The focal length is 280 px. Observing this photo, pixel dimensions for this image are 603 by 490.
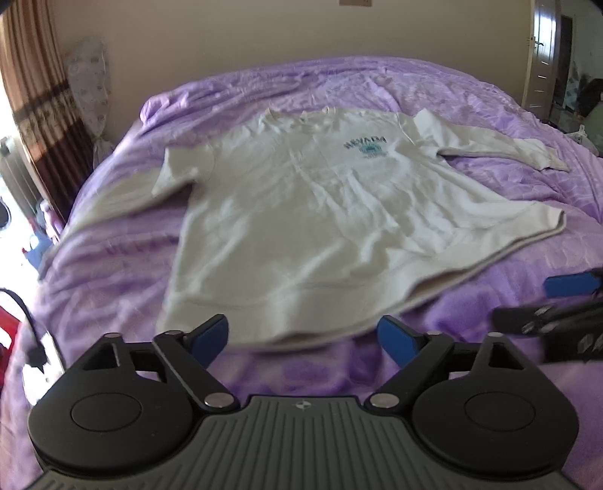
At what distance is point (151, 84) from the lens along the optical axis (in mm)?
1518

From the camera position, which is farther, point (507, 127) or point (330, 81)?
point (330, 81)

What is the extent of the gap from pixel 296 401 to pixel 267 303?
0.176m

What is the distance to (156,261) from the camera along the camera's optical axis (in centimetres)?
33.7

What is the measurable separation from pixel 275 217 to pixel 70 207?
5.191 feet

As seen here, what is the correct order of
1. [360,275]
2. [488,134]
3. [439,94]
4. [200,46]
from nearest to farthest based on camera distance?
1. [360,275]
2. [488,134]
3. [439,94]
4. [200,46]

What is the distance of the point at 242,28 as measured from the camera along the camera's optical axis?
1415 millimetres

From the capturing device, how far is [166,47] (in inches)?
53.98

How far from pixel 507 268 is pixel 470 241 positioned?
0.055 metres

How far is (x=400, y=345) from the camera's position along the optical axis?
0.114 m

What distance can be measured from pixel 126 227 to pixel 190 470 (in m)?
0.443

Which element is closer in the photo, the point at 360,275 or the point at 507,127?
the point at 360,275

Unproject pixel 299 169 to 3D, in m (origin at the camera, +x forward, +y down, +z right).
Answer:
(0.483, -0.147, -0.005)

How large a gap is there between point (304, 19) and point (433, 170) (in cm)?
176.5

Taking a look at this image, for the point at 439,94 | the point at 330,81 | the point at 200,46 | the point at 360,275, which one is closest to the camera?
the point at 360,275

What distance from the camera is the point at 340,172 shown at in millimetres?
471

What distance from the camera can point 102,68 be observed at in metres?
1.244

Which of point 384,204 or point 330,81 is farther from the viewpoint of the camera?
point 330,81

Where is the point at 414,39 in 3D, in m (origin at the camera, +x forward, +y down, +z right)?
(1.566, -1.632, 0.854)

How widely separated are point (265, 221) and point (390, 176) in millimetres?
232

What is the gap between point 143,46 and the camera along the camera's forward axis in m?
1.310

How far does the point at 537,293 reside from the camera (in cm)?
18.2

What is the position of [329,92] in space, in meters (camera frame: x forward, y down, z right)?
(0.787, -0.509, 0.084)
